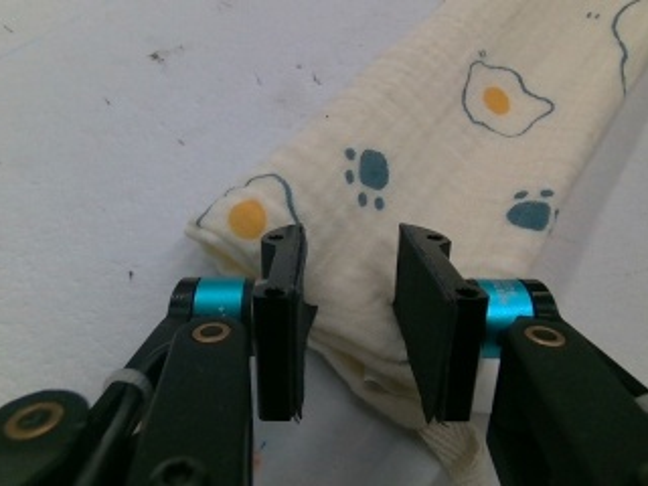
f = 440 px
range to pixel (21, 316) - 10.6 cm.
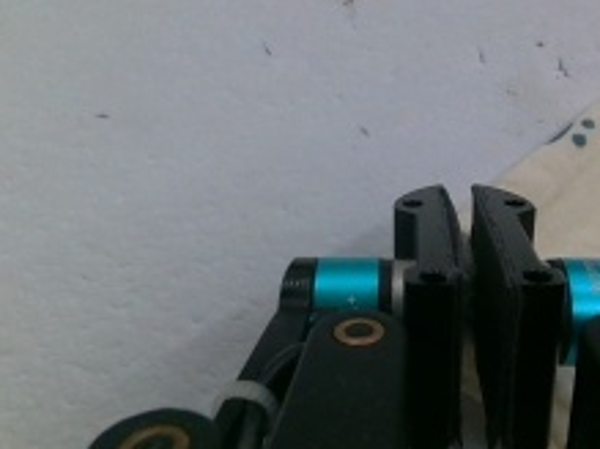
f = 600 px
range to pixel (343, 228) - 11.9 cm.
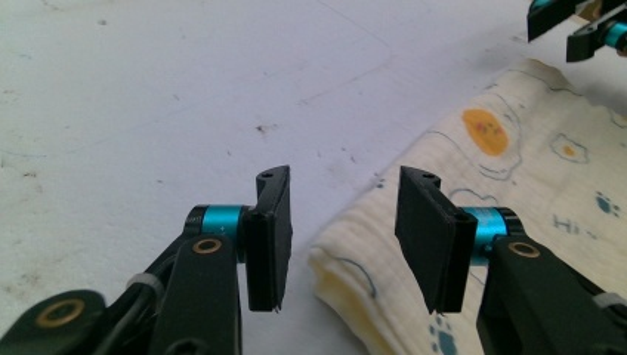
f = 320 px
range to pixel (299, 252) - 15.0 cm.
